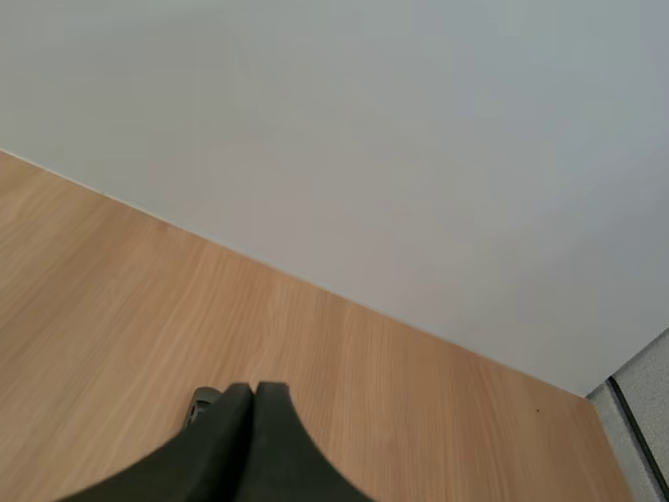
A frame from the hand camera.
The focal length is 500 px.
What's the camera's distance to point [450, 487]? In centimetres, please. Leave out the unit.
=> 42
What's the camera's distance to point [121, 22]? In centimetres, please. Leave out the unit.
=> 41
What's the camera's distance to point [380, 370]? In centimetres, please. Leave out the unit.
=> 49
